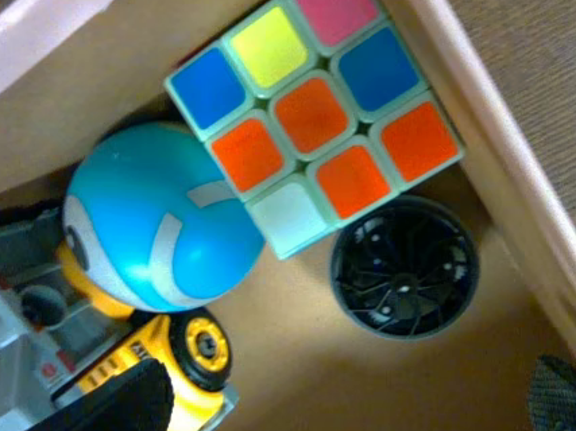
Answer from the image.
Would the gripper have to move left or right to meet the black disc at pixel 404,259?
Right
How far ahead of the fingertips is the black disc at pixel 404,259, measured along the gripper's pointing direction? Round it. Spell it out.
Six centimetres
